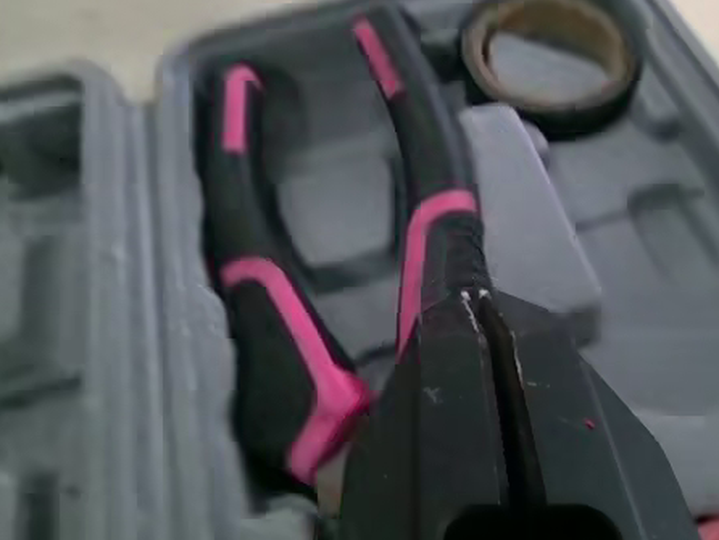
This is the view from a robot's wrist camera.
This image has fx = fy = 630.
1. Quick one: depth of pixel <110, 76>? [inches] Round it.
6
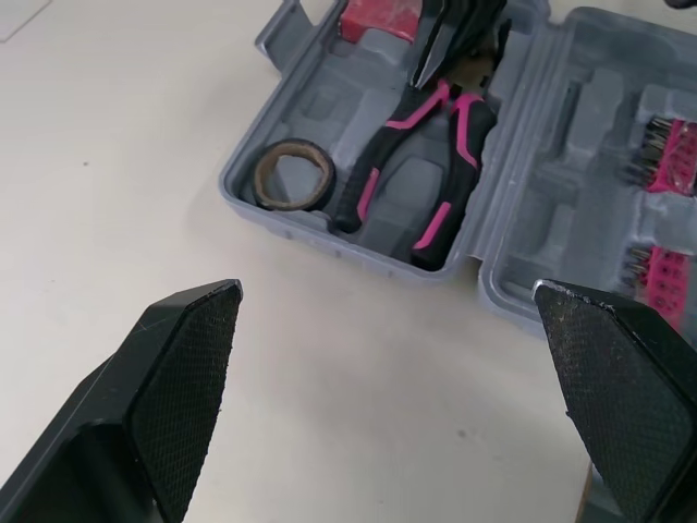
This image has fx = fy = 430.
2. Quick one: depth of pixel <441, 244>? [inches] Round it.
8
